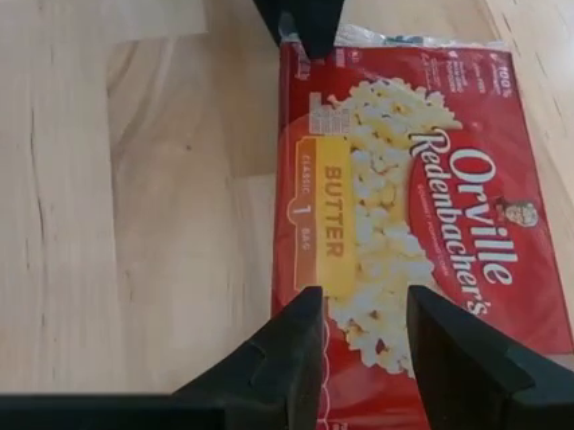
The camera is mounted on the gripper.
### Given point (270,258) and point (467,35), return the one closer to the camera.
Point (270,258)

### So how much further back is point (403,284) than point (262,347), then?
7 centimetres

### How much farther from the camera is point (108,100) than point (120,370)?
5 centimetres

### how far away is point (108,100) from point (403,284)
14 centimetres

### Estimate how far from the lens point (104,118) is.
19 centimetres

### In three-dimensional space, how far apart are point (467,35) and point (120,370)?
21 centimetres

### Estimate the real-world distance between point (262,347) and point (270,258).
9 centimetres

